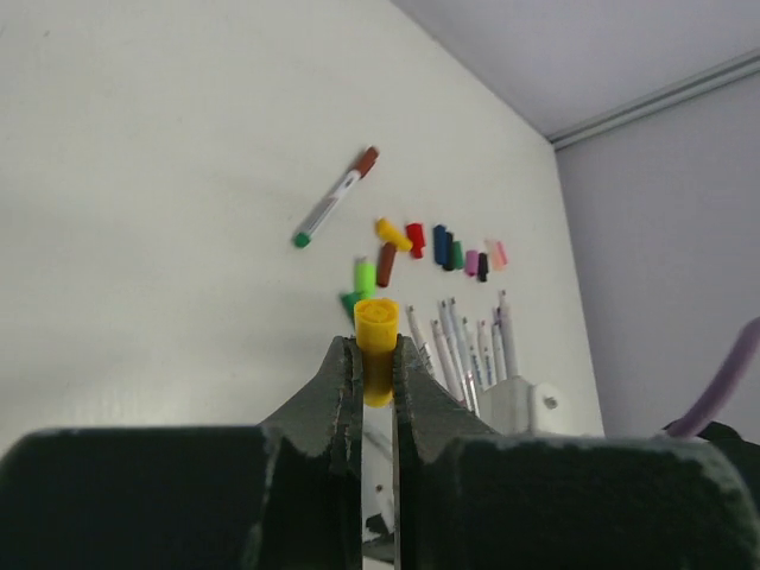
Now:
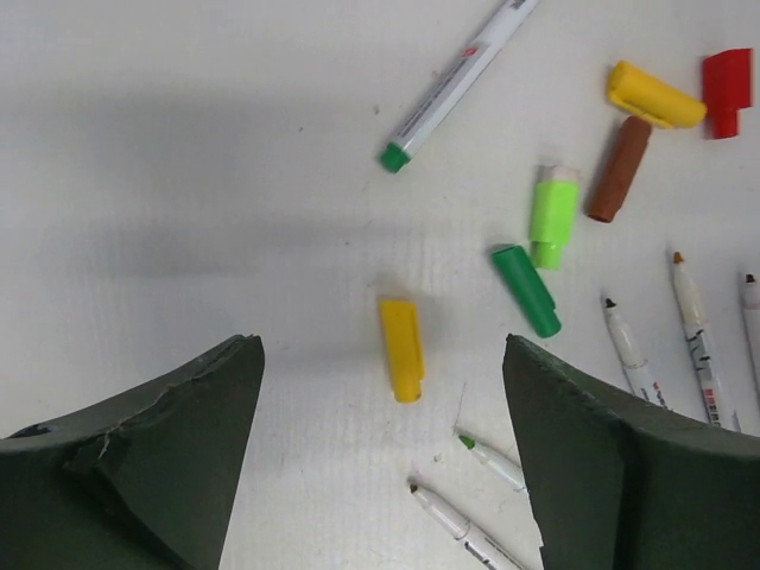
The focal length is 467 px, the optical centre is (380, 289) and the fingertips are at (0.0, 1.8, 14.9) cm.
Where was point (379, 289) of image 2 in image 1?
[295, 306]
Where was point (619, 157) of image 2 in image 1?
[385, 259]
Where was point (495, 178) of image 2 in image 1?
[339, 261]
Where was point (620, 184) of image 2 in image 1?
[387, 270]
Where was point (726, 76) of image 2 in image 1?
[415, 233]
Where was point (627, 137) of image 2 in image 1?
[386, 251]
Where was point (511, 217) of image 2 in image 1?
[346, 281]
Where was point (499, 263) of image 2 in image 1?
[343, 301]
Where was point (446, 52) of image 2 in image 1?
[318, 198]
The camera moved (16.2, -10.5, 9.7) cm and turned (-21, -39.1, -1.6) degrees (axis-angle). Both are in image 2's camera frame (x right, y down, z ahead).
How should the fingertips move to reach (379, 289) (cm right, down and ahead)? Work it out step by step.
Match in image 1: (295, 306)
Lens distortion: small
Corrected for the turn = (295, 306) rotated by (21, 39.1, 1.6) degrees = (649, 114)
Parallax in x = 649 − 379 = 270 px
Pixels from centre = 649 − 380 = 269 px
Depth = (focal length × move right − pixels from centre × move ahead) / parallax = (467 × 16.2 − 269 × 9.7) / 270 = (7565.4 − 2609.3) / 270 = 4956.1 / 270 = 18.4 cm
Right of the camera = (x − centre x) × depth / focal length = (379 − 380) × 18.4 / 467 = 0.0 cm
Down from the camera = (y − centre y) × depth / focal length = (289 − 289) × 18.4 / 467 = 0.0 cm
From the fingertips = (right, down, depth) − fingertips = (0.0, 0.0, 18.4) − (0.0, 1.8, 14.9) = (0.0, -1.8, 3.5) cm
Between the fingers? no
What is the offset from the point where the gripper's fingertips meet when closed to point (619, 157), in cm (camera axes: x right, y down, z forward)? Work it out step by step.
Match in image 1: (385, 259)
Lens distortion: small
Corrected for the turn = (385, 259) rotated by (21, 39.1, 1.6) degrees = (804, 30)
Parallax in x = 804 − 619 = 185 px
Pixels from centre = 804 − 380 = 424 px
Depth = (focal length × move right − pixels from centre × move ahead) / parallax = (467 × 16.2 − 424 × 9.7) / 185 = (7565.4 − 4112.8) / 185 = 3452.6 / 185 = 18.7 cm
Right of the camera ≈ 9.7 cm
Down from the camera ≈ -5.4 cm
From the fingertips = (right, down, depth) − fingertips = (9.7, -5.4, 18.7) − (0.0, 1.8, 14.9) = (9.7, -7.2, 3.8) cm
Between the fingers? no
